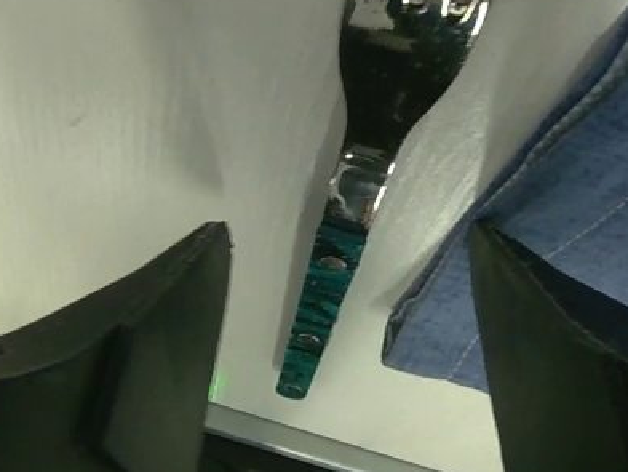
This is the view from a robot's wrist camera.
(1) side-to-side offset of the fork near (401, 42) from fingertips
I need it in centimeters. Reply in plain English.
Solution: Should be 0.9 cm to the right.
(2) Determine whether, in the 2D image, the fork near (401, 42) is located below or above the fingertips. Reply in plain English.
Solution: In the 2D image, the fork near (401, 42) is above the fingertips.
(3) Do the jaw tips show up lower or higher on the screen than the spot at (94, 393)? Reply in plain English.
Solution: In the camera image, the jaw tips appear higher than the spot at (94, 393).
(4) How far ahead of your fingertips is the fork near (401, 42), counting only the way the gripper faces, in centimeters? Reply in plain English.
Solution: 0.6 cm ahead.
